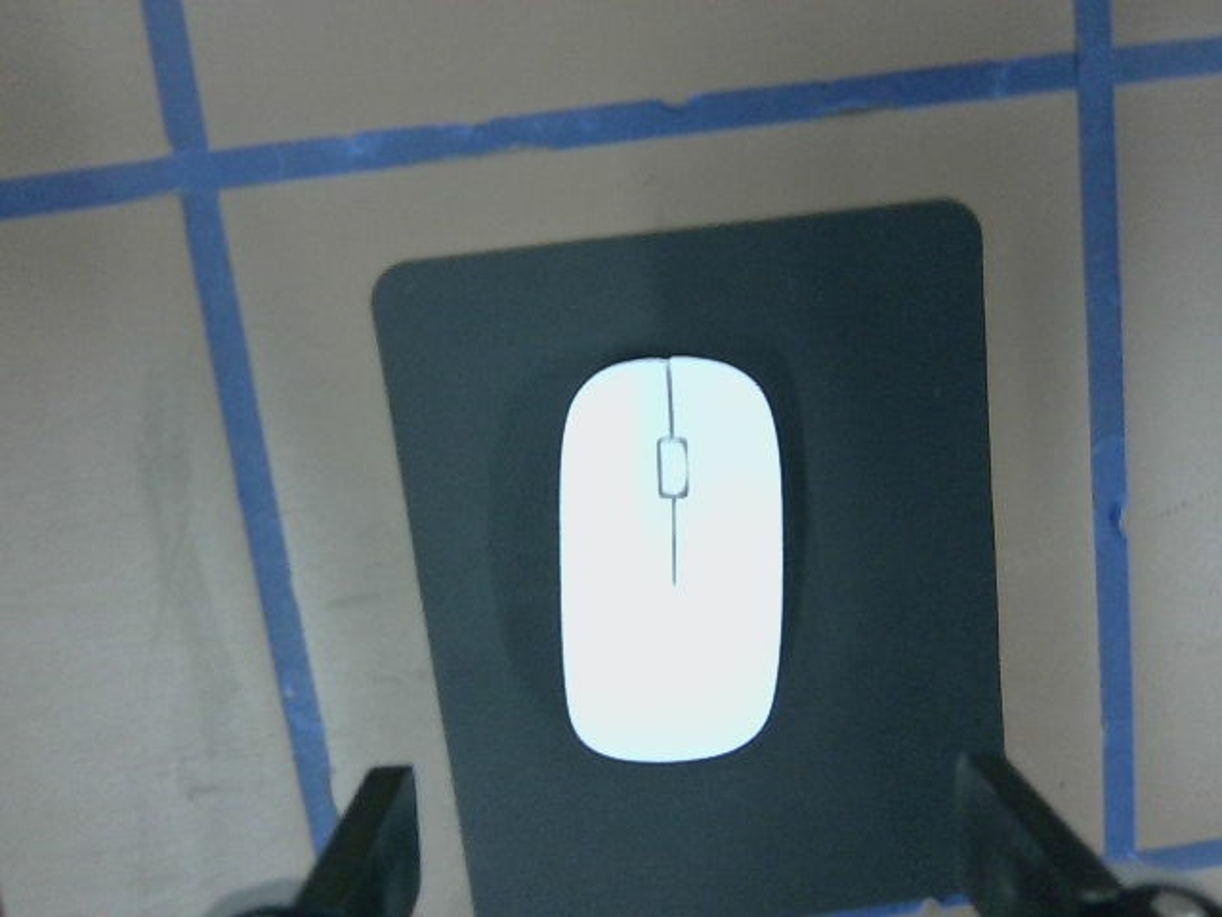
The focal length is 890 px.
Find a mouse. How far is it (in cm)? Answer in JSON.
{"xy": [673, 539], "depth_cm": 23.8}
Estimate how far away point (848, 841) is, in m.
0.27
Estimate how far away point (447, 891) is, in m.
0.27
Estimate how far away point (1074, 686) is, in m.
0.27
